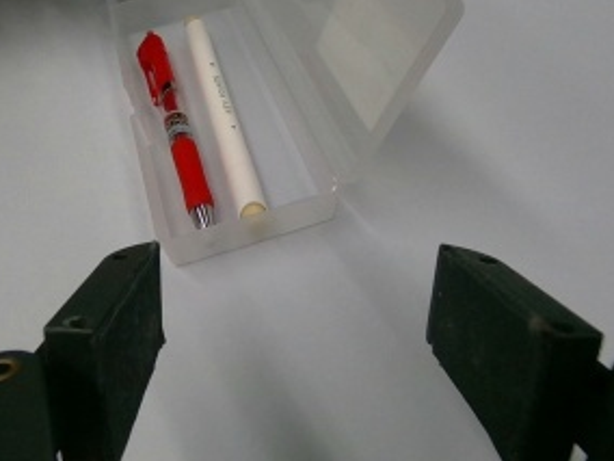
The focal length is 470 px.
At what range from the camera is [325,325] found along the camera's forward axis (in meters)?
0.168

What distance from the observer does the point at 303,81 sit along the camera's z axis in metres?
0.209

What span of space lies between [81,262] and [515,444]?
165 mm

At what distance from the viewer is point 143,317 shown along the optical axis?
3.29 inches

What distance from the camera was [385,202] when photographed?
0.647ft

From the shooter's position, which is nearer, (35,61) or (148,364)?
(148,364)

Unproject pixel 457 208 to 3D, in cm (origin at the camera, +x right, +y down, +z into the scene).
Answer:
(5.9, -0.8, 19.5)

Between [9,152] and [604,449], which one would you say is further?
[9,152]

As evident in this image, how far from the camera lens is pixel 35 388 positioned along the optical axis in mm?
58

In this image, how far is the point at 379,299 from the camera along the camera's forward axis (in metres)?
0.173

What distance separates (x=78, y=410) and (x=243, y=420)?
0.303 ft

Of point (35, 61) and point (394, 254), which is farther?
point (35, 61)

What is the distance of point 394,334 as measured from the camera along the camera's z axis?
0.166 metres

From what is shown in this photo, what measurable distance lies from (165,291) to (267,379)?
0.172ft

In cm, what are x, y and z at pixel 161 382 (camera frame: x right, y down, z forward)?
(-5.0, 5.2, 15.6)

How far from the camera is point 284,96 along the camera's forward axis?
23.4 cm

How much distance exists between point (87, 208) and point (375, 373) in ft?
0.452
